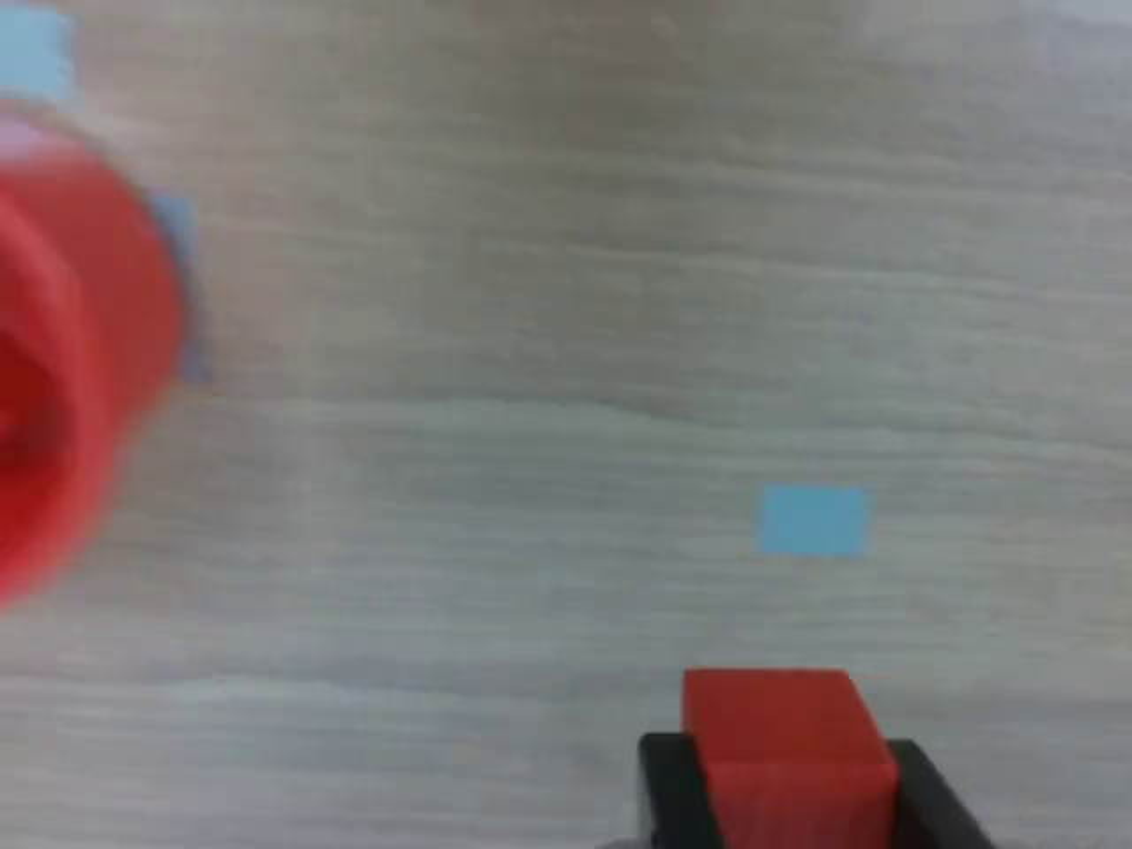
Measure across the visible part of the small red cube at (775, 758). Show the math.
True span ≈ 2.5 cm
Opposite edges: (701, 758), (892, 758)
Span in pixels = 892 − 701 = 191 px
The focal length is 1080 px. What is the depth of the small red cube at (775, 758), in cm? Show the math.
Depth = focal length × true span / span in pixels = 1080 × 2.5 / 191 = 14.1 cm
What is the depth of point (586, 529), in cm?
28.0
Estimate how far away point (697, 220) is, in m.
0.253
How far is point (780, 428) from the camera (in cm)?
27.2
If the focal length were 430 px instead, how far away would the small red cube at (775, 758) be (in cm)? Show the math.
Depth = focal length × true span / span in pixels = 430 × 2.5 / 191 = 5.6 cm
